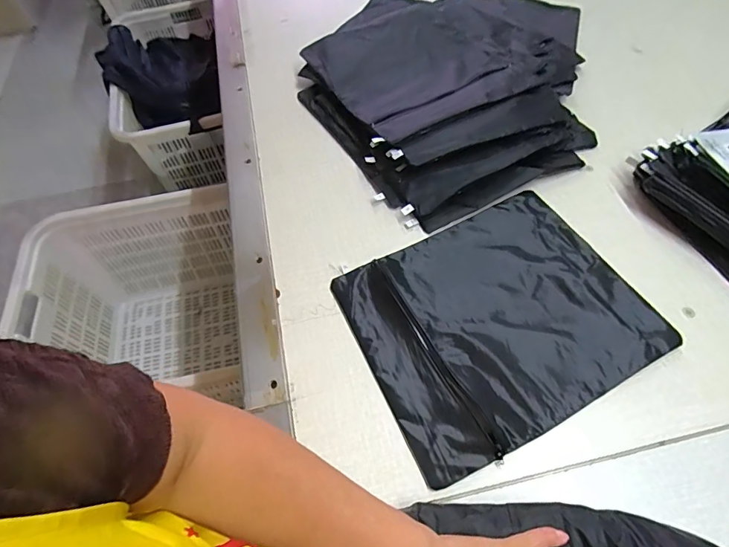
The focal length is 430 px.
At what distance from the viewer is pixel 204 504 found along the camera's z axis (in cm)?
28.2

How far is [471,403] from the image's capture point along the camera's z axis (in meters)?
0.456

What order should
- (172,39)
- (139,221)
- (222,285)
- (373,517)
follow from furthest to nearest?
(172,39)
(222,285)
(139,221)
(373,517)

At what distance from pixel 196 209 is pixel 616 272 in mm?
1077

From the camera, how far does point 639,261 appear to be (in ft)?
1.787

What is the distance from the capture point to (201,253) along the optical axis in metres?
1.383

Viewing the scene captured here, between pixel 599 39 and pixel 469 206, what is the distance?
472 mm

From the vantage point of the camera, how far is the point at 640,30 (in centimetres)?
79.2

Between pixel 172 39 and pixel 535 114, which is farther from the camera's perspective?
pixel 172 39

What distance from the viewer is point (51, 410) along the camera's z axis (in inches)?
7.76

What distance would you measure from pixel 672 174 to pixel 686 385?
10.56 inches

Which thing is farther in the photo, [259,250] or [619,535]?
[259,250]

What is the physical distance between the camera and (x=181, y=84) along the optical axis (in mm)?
1549

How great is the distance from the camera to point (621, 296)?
0.510 m

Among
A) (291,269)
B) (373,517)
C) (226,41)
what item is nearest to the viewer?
(373,517)

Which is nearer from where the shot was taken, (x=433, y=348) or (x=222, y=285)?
(x=433, y=348)

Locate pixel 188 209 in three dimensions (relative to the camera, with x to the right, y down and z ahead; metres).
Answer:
(-0.502, -0.181, 1.237)

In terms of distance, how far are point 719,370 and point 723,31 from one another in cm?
69.2

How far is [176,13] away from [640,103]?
177.0 cm

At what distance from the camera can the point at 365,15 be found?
87.1 cm

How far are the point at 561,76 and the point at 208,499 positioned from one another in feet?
2.456

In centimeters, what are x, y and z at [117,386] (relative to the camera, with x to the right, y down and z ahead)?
(-13.7, 6.2, 24.0)

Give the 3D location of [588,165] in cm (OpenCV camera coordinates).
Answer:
(32.2, -15.6, 62.4)
